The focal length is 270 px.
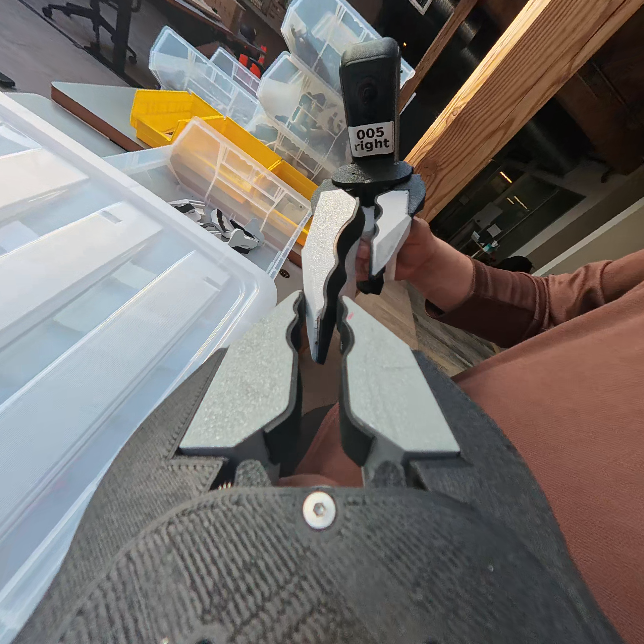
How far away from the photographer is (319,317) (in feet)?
0.437

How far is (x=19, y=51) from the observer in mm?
1873

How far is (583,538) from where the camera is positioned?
143 millimetres

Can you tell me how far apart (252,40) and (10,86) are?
10.231 ft

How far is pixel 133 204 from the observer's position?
31.2 cm

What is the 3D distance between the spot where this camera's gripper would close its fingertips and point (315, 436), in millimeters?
353

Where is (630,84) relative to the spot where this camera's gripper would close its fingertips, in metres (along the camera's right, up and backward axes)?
(4.070, 3.113, -3.409)

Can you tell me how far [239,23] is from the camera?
3140mm

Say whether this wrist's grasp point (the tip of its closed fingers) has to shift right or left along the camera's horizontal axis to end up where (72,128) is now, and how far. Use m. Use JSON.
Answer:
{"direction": "left", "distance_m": 0.578}

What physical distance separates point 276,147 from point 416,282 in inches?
34.20

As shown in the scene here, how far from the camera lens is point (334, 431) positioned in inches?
15.84

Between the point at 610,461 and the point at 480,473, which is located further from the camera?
the point at 610,461

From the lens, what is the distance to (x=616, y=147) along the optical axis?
423.5cm

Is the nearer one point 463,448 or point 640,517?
point 463,448

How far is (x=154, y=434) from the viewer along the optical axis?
0.067 metres

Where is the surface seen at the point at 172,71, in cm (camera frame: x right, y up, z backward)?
(-51.7, 86.9, -93.8)

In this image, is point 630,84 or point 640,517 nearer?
point 640,517

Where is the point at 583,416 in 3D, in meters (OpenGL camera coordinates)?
(0.172, -0.062, -0.177)

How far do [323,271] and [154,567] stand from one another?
12.7cm

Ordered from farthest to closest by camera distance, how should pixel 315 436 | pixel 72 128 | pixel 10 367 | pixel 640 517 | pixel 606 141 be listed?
pixel 606 141 > pixel 72 128 > pixel 315 436 > pixel 10 367 > pixel 640 517

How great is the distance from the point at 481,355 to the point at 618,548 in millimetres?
4031

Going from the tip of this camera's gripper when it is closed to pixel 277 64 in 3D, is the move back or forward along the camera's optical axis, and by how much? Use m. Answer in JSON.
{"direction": "forward", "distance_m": 0.653}

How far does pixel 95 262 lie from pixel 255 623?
1.053 ft

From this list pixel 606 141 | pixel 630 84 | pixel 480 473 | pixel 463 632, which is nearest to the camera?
pixel 463 632

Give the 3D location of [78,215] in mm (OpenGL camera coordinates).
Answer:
(-252, 110, -279)

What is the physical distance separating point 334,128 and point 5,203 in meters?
0.899

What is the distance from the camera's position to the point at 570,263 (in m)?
3.784
